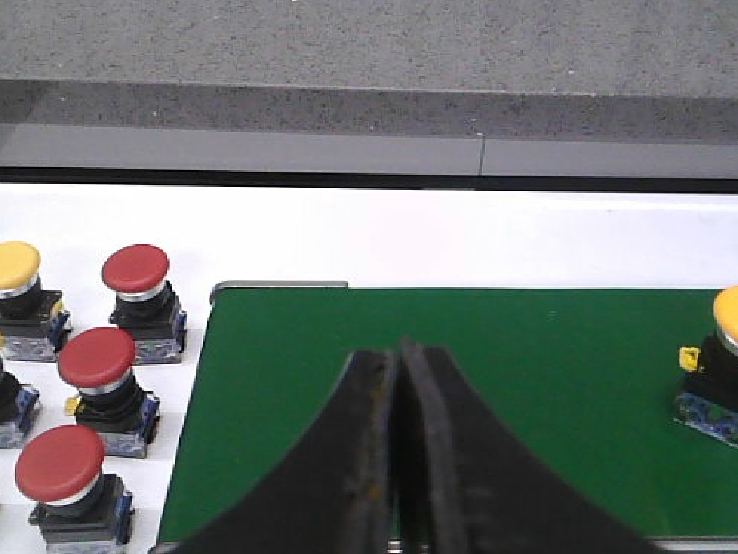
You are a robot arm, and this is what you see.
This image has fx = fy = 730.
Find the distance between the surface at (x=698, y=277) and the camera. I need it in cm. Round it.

53

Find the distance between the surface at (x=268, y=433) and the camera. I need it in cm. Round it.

36

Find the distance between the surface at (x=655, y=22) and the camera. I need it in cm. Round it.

62

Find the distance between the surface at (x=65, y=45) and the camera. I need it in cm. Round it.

58

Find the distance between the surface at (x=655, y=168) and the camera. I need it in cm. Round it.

58

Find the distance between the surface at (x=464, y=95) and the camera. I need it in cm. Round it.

54

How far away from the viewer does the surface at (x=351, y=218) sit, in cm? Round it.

58

